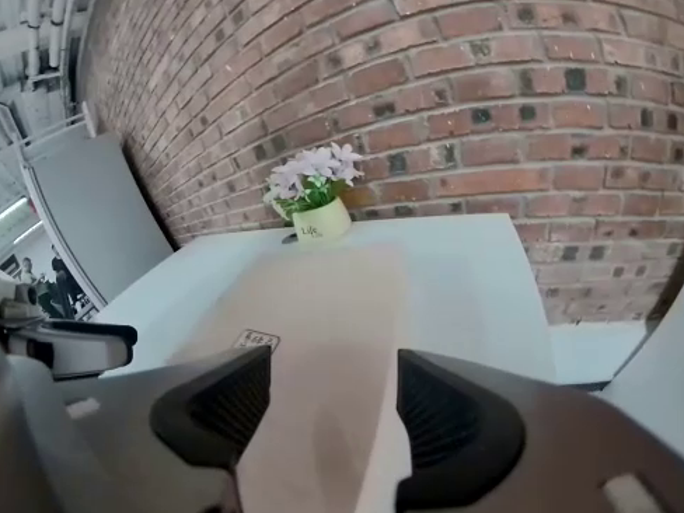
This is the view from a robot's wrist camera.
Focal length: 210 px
The pot is approximately seven centimetres in width.
Physically, the pot is about twelve centimetres in length.
The z-distance from the camera to the pot is forty-three centimetres.
